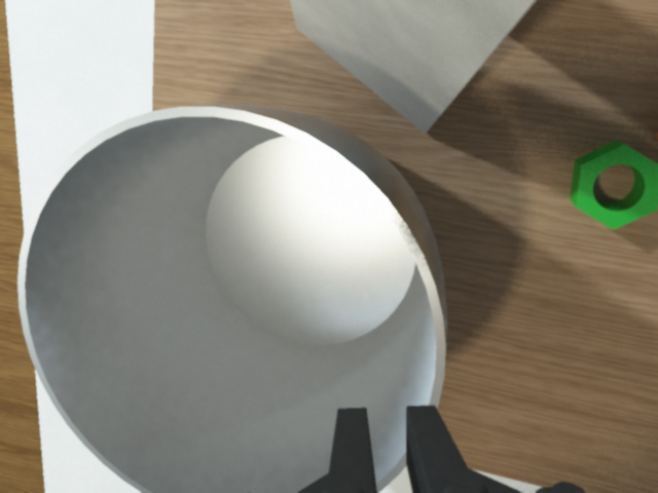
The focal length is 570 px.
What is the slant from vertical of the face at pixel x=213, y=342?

~13°.

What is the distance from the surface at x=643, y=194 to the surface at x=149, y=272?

~0.27 meters.

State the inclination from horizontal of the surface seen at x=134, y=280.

~83°.

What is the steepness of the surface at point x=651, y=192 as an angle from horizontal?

~0°.

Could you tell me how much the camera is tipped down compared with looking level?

~69°.

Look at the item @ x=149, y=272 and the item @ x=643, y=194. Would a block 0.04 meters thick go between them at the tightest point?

Yep.

